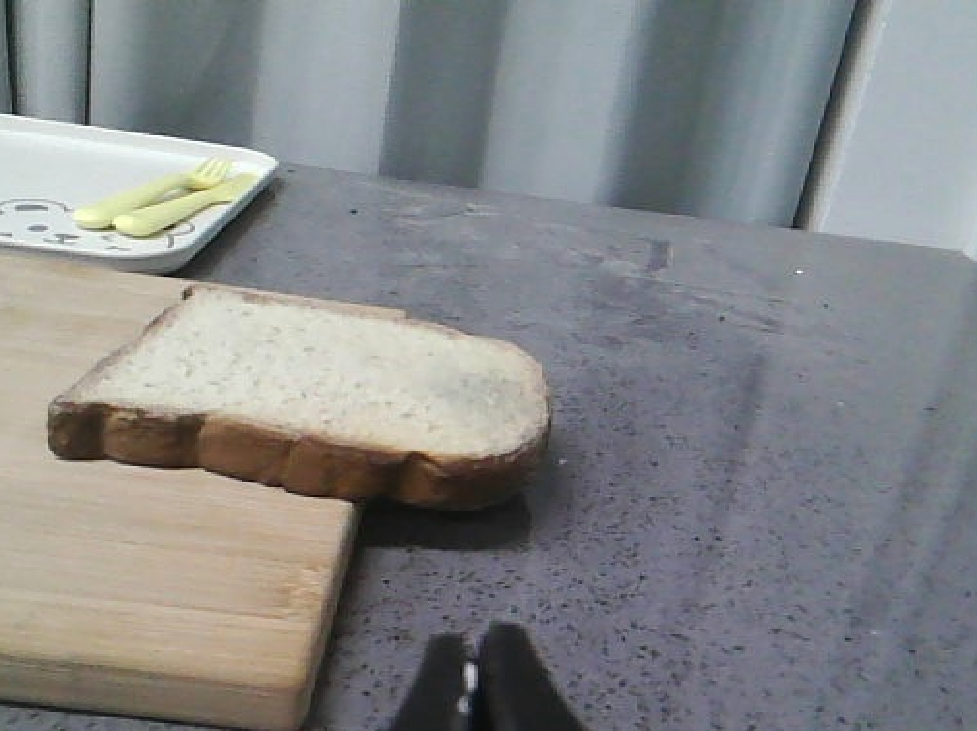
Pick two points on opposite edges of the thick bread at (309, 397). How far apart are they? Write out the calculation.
True span ≈ 13.8 cm
Edges: (96, 366), (546, 432)
Span in pixels = √((546 − 96)² + (432 − 366)²) = 455 px
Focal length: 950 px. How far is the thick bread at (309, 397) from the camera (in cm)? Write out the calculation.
Distance = focal length × true span ÷ span in pixels = 950 × 13.8 ÷ 455 = 28.8 cm
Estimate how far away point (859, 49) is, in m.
0.69
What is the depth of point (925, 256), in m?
0.70
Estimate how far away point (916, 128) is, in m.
0.69
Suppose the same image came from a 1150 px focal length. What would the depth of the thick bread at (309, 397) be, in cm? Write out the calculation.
Distance = focal length × true span ÷ span in pixels = 1150 × 13.8 ÷ 455 = 34.9 cm
